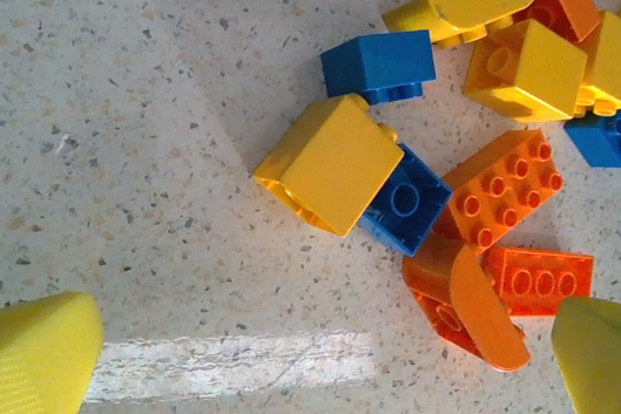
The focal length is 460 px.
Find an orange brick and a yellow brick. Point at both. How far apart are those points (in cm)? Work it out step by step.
Orange brick: pixel (534, 279), depth ≈ 21.9 cm
Yellow brick: pixel (331, 163), depth ≈ 15.4 cm
Offset across the image ≈ 11.6 cm
Depth offset = 21.9 - 15.4 = 6.5 cm
Distance = sqrt(offset across the image^2 + depth offset^2) = sqrt(11.6^2 + 6.5^2) = 13.3 cm
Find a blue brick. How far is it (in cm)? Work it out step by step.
Position in the image: (385, 68)
Opposite edges: (324, 75), (433, 62)
Size in pixels = sqrt((433 - 324)^2 + (75 - 62)^2) = 110 px
True size ≈ 4.2 cm
Depth = focal length * true size / size in pixels = 460 * 4.2 / 110 = 17.6 cm
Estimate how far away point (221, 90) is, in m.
0.170
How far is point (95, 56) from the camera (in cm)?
15.3
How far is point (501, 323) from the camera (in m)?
0.185
